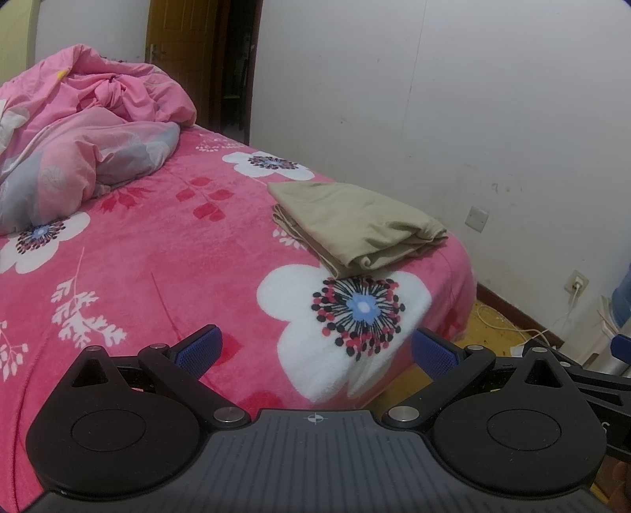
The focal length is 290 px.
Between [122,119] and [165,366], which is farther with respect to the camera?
[122,119]

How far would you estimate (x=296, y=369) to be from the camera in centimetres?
27.0

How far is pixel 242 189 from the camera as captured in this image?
0.574 m

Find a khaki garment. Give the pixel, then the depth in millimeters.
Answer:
[357, 225], 403 millimeters

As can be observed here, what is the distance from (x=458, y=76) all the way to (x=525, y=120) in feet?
1.037

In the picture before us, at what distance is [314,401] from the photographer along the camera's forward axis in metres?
0.264

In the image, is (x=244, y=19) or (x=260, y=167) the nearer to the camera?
(x=260, y=167)

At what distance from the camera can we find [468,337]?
991 millimetres

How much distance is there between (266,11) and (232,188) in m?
1.793

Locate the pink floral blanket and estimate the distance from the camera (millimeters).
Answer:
[157,284], 331 millimeters

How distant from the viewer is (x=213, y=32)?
6.401 feet

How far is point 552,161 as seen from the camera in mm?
767

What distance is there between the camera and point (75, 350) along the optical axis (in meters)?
0.224

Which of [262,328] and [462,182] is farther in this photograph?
[462,182]

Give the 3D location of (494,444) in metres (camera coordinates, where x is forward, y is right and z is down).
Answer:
(0.042, 0.035, 0.037)

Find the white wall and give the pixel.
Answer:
(453,98)

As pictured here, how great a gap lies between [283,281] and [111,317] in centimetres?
21.9

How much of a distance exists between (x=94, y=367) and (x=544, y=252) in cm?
127.4

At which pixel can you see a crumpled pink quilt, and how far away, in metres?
(91, 130), 0.462 metres

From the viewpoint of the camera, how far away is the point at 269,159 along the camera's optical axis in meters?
0.759

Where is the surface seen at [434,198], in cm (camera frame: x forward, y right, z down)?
(119.8, 51.2, -26.5)
